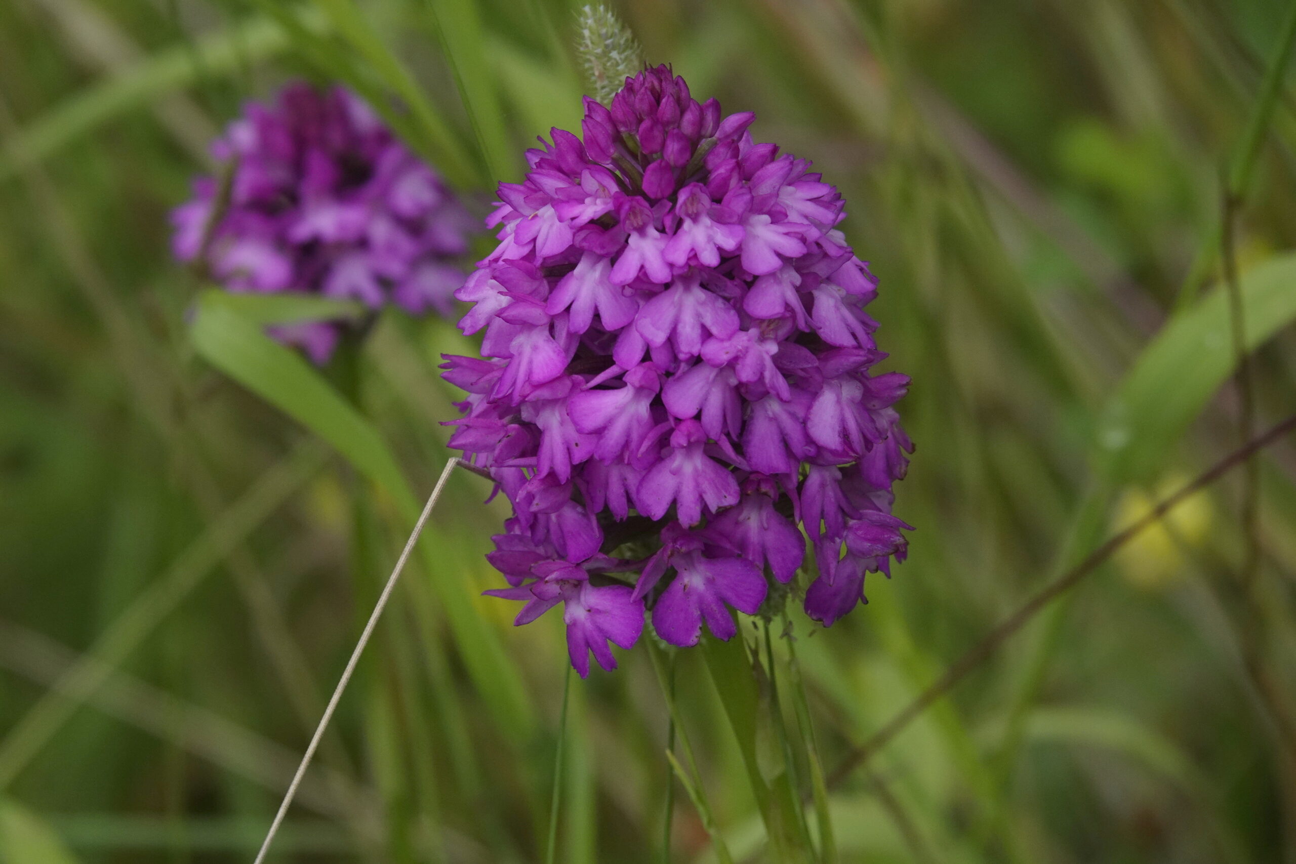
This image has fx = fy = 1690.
Operator: Say which is nearer to the lens: the yellow blurred flower seen at (1162, 536) or the grass leaf seen at (375, 465). Answer in a sentence.
Robot: In the depth comparison of the yellow blurred flower seen at (1162, 536) and the grass leaf seen at (375, 465), the closer one is the grass leaf.
Operator: What's the grasp width for the yellow blurred flower seen at (1162, 536)? Answer in a sentence.
Robot: The yellow blurred flower seen at (1162, 536) is roughly 1 centimetre across.
